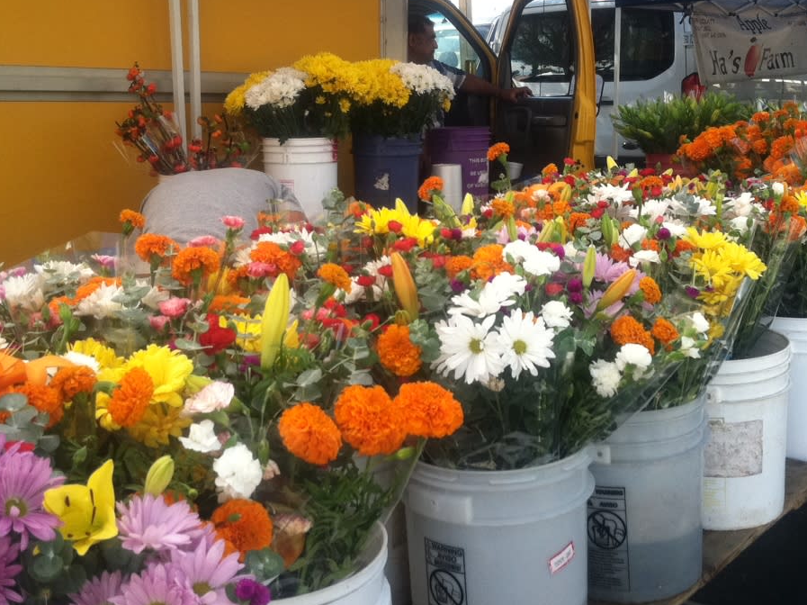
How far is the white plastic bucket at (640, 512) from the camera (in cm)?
126.1
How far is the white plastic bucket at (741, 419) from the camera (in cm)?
145.6
